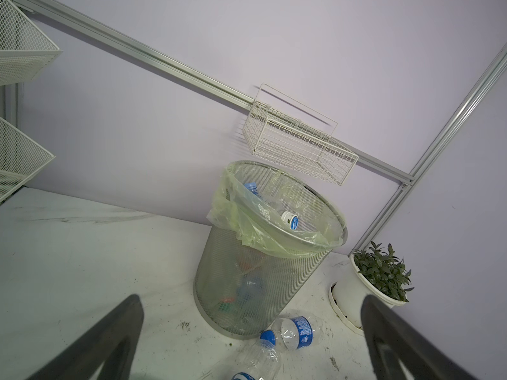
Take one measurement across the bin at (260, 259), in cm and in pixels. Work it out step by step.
Actual span ≈ 36.0 cm
Edge pixels: (196, 303), (305, 183)
Span in pixels = sqrt((305 - 196)^2 + (303 - 183)^2) = 162 px
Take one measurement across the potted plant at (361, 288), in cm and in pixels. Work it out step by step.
Actual span ≈ 23.7 cm
Edge pixels: (333, 308), (403, 261)
Span in pixels = sqrt((403 - 333)^2 + (308 - 261)^2) = 84 px
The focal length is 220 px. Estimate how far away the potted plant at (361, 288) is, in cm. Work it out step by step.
Depth = focal length * actual span / span in pixels = 220 * 23.7 / 84 = 62.1 cm
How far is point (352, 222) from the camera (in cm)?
90.6
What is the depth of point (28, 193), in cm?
52.5
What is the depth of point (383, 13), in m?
0.55
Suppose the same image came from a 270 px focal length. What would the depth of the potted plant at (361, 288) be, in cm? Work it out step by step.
Depth = focal length * actual span / span in pixels = 270 * 23.7 / 84 = 76.2 cm
